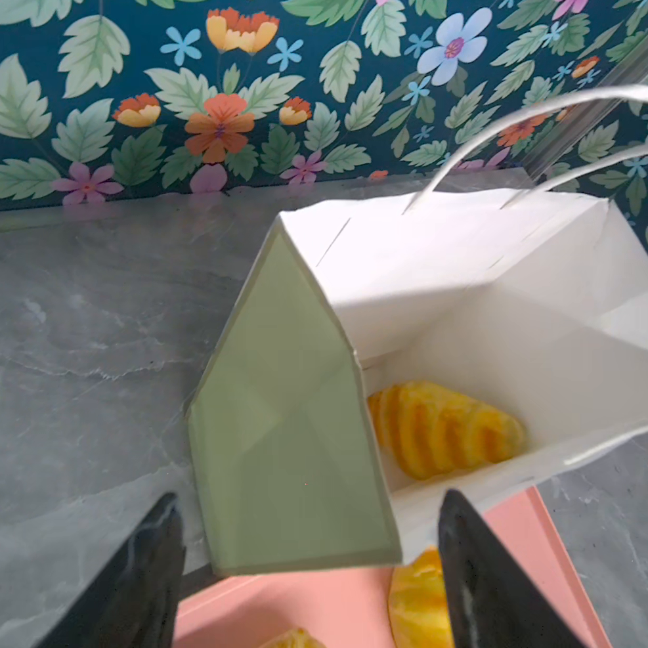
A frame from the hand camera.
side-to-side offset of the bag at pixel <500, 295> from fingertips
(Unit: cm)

Right 13.7cm.

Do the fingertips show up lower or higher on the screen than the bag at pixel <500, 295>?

Lower.

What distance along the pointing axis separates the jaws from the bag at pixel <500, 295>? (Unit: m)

0.211m.

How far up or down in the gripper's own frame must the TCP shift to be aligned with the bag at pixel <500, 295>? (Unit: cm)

Down 7.3cm.

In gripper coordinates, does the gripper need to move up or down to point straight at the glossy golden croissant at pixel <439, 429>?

Down.

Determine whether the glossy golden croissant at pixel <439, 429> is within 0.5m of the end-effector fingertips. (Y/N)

Y.

